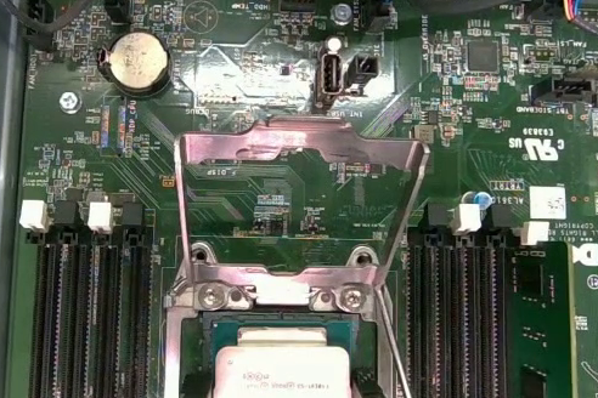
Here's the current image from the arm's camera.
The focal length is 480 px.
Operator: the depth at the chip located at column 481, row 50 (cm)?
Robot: The depth is 17.4 cm.
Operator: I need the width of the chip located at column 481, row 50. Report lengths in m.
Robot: 0.011 m
